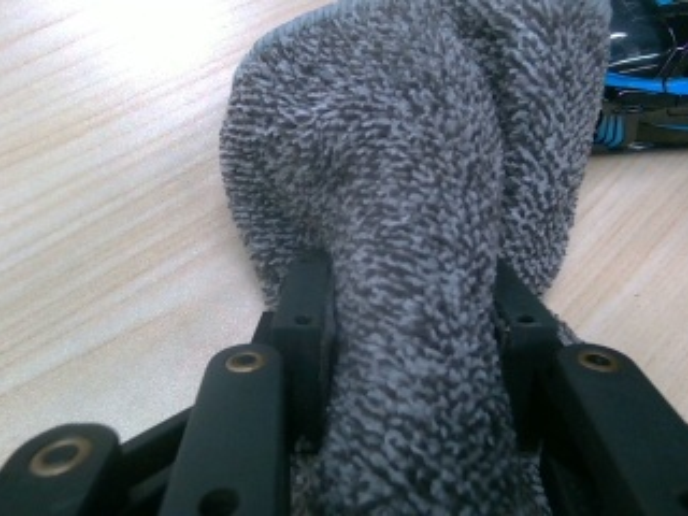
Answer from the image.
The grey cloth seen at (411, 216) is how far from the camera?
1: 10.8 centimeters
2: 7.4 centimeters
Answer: 2
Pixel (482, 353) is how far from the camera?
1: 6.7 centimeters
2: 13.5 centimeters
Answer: 1
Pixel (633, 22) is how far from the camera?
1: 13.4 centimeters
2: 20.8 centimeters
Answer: 1
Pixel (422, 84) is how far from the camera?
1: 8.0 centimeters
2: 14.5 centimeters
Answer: 1
